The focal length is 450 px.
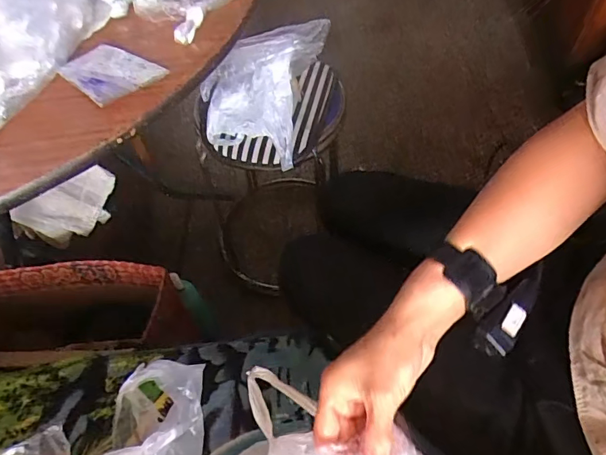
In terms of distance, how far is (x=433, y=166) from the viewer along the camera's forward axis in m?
1.449

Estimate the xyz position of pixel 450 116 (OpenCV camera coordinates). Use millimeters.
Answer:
(473, -355, 1449)

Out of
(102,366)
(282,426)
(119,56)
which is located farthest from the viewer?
(102,366)

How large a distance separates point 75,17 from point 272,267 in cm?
83.1

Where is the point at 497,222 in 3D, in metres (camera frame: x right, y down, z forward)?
(0.164, -0.005, 0.381)

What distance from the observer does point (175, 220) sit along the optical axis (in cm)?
123.6

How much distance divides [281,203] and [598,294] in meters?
0.964

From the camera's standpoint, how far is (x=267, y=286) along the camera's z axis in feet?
3.687

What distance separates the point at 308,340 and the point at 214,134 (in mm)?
390

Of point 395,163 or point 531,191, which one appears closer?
point 531,191

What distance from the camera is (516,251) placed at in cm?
38.8

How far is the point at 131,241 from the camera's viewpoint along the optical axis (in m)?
1.199

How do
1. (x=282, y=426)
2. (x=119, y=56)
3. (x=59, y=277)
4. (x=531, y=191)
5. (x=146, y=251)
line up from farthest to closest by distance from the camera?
(x=146, y=251) > (x=59, y=277) > (x=282, y=426) > (x=119, y=56) > (x=531, y=191)

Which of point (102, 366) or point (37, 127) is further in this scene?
point (102, 366)

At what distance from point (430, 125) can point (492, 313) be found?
1.138 meters

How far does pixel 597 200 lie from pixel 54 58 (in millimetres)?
512

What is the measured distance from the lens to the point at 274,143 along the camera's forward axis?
777 mm

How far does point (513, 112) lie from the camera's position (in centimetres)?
155.7

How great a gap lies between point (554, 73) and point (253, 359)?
4.973 feet

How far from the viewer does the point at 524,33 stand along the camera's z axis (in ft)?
5.023

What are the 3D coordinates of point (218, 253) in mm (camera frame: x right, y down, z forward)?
(-251, 78, 1351)

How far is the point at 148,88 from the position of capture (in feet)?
1.382

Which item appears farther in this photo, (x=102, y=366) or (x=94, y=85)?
(x=102, y=366)
